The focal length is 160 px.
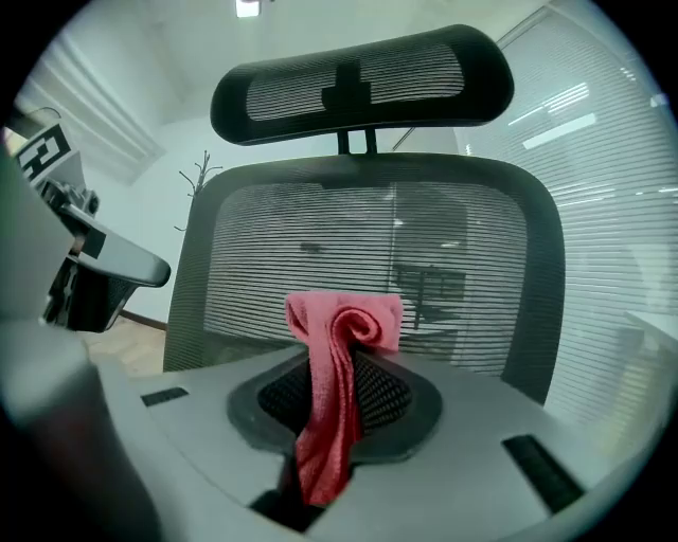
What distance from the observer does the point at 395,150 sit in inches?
63.57

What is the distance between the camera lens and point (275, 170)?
0.222 m

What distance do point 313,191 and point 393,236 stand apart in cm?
12.4

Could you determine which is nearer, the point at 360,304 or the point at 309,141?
the point at 360,304

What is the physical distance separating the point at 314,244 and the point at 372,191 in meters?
0.098

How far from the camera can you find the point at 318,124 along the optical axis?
0.161m

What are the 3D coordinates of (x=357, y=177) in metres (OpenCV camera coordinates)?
(0.021, -0.118, 0.194)

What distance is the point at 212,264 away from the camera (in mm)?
202

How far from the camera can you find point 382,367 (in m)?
0.067

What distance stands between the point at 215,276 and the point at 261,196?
138 mm

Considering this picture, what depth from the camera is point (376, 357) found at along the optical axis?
0.251 ft

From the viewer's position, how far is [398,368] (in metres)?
0.063

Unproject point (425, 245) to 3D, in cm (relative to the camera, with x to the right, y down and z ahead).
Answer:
(8.9, -2.3, 15.8)

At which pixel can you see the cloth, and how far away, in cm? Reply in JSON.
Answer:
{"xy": [344, 319], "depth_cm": 9.0}

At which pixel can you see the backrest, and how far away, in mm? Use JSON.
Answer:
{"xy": [456, 274], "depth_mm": 147}

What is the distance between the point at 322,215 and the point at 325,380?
17.3 cm

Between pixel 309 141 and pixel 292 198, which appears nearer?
pixel 292 198

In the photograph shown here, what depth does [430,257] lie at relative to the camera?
0.155 m
